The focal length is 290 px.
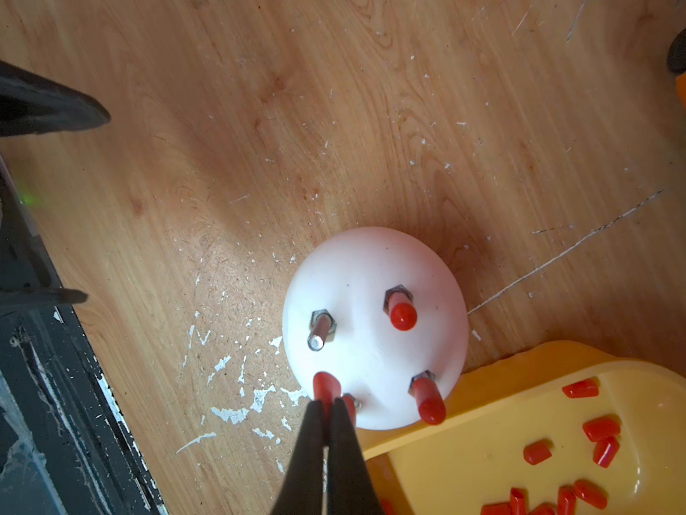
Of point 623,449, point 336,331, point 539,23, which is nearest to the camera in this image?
point 336,331

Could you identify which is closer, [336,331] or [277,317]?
[336,331]

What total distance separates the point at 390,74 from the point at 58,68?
32.6 centimetres

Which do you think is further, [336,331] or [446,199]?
[446,199]

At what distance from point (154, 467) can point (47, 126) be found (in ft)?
1.031

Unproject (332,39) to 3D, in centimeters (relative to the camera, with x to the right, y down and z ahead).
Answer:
(-0.9, -17.4, 24.2)

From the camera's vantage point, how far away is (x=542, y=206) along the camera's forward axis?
0.792 ft

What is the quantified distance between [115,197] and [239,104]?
0.154 metres

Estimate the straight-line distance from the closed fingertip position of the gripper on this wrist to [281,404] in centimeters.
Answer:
20.7

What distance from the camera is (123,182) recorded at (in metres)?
0.271

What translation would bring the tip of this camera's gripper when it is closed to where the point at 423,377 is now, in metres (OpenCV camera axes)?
(0.043, 0.005, 0.046)

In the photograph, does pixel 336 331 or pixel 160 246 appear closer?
pixel 336 331

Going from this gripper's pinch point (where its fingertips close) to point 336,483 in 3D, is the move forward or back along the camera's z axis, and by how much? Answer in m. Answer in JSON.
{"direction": "back", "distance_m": 0.032}

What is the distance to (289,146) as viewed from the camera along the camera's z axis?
0.253 metres

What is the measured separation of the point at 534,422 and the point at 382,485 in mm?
142

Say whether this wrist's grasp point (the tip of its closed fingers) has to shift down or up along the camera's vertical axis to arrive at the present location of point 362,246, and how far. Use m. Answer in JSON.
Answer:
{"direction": "up", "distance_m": 0.055}

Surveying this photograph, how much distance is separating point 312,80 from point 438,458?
1.085 feet

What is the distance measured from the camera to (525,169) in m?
0.240

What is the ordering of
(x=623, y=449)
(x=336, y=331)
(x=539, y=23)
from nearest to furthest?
(x=336, y=331), (x=539, y=23), (x=623, y=449)

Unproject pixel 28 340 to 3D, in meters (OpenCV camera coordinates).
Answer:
(-0.345, 0.084, 0.297)

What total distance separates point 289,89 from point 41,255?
1.002 feet

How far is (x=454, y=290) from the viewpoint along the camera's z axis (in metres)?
0.165

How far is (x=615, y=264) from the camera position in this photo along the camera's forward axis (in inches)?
9.51

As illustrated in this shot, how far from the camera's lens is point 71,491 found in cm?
31.0

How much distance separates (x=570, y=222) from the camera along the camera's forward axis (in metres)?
0.241

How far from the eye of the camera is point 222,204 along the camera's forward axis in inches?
10.39

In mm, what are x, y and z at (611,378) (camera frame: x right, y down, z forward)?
(215, 90, 247)
